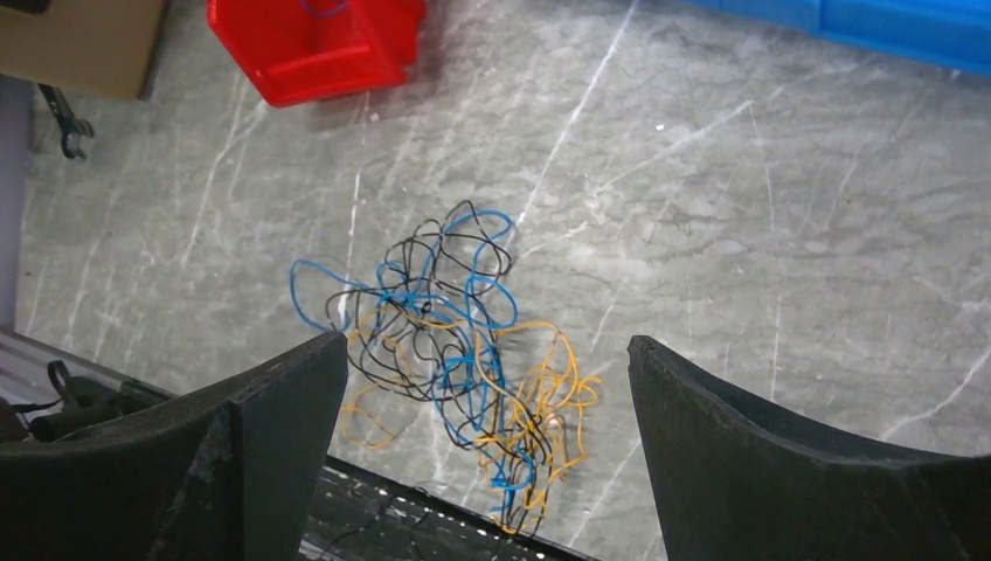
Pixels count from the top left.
[request] What's the sideways direction that gets the gripper in line with the red plastic bin at pixel x=311, y=57? Return JSON.
[reply] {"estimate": "left"}
[request] The blue bin at pixel x=927, y=29 is the destination. Which way should the red plastic bin at pixel x=311, y=57 be pushed: left or right? Return JSON.
[reply] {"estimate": "right"}
[request] Is the red plastic bin at pixel x=311, y=57 farther from the camera than the blue bin at pixel x=927, y=29? Answer farther if so, closer if not. Return JSON.
[reply] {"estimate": "farther"}
